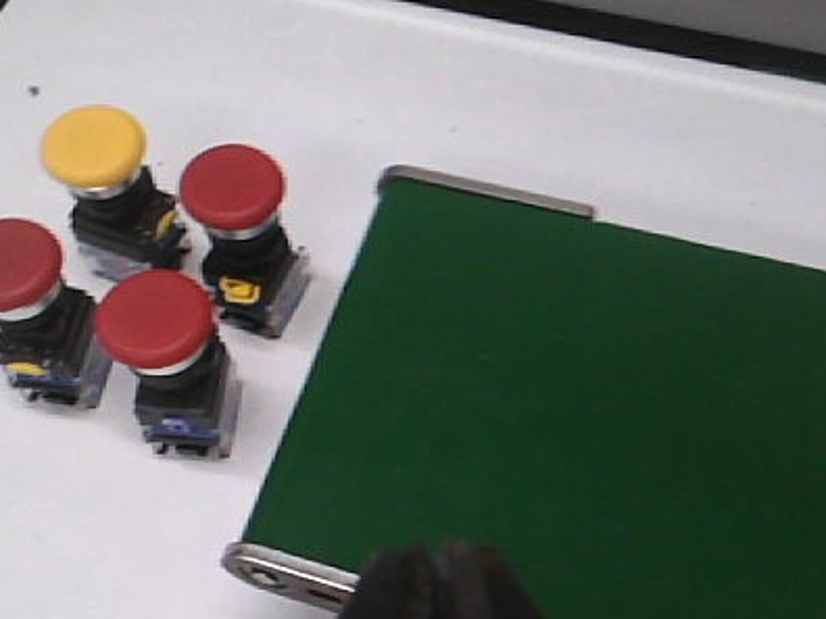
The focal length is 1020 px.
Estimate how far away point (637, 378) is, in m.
0.330
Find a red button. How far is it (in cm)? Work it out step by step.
Location: (232, 188)
Endpoints: (180, 187), (284, 187)
Size in the image = 284 - 180 = 104 px
Actual size: about 3.7 cm
Distance = focal length * actual size / size in the image = 1020 * 3.7 / 104 = 36.3 cm
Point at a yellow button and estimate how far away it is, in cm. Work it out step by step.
Location: (92, 146)
Endpoints: (42, 147), (144, 147)
Size in the image = 144 - 42 = 102 px
Actual size: about 3.7 cm
Distance = focal length * actual size / size in the image = 1020 * 3.7 / 102 = 37.0 cm
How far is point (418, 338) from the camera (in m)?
0.338
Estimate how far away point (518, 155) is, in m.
0.466
